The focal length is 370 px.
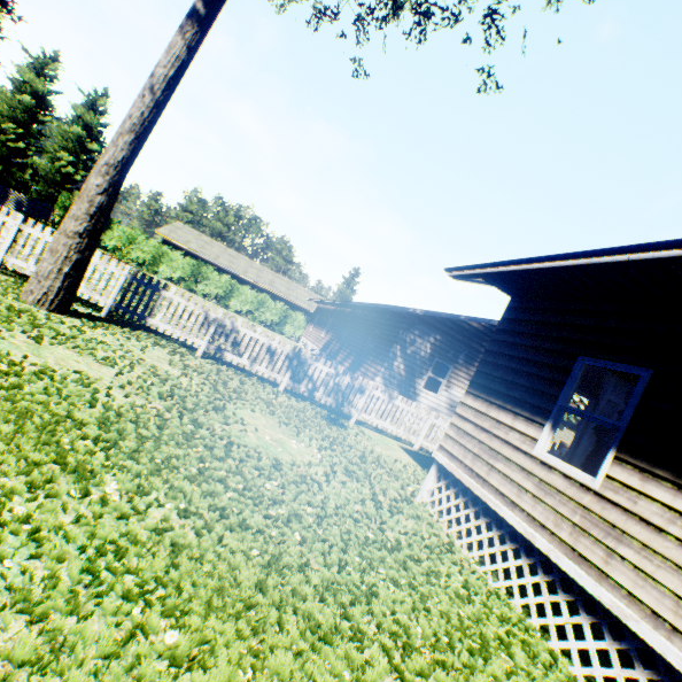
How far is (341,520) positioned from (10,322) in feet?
19.1

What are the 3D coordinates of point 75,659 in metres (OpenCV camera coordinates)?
(-1.39, 1.66, 1.98)

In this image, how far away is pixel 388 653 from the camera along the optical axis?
9.77ft

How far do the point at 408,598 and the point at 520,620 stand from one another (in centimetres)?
179

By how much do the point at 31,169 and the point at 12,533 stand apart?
3368 centimetres

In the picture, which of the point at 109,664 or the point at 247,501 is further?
the point at 247,501

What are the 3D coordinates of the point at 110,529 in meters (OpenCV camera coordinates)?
(-1.74, 1.43, 2.86)

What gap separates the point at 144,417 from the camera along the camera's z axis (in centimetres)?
489

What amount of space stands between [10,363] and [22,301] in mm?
3709

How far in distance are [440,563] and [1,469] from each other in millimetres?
4854

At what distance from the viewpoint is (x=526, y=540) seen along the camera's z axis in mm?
4936

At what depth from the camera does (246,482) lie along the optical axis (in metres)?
4.63

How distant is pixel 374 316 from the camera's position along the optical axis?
19.5 meters

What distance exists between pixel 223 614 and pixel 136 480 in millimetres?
1566

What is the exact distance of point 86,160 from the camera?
1273 inches

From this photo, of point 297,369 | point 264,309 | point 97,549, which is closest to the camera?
point 97,549

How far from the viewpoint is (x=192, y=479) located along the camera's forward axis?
4.01m

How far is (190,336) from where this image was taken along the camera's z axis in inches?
396

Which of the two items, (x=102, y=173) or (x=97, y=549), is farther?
(x=102, y=173)

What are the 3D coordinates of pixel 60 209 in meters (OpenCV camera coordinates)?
(-22.96, -10.79, 30.59)

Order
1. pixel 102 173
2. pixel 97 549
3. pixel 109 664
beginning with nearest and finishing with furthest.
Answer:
1. pixel 109 664
2. pixel 97 549
3. pixel 102 173

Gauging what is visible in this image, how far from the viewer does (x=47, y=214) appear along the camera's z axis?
29.3 metres

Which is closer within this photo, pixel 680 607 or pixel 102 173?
pixel 680 607
